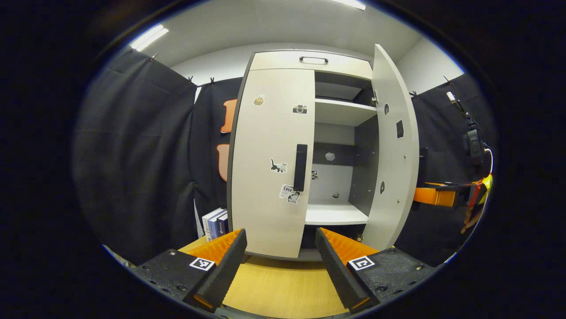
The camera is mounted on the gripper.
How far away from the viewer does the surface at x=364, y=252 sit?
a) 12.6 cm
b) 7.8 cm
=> b
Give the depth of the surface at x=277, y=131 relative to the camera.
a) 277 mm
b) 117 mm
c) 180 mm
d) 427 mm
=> d
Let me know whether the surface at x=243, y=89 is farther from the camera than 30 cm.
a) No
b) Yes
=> b
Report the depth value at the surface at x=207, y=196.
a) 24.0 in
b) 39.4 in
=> b
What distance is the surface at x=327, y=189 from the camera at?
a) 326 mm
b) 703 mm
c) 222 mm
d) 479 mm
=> b
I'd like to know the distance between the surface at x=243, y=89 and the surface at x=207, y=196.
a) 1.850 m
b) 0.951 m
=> b
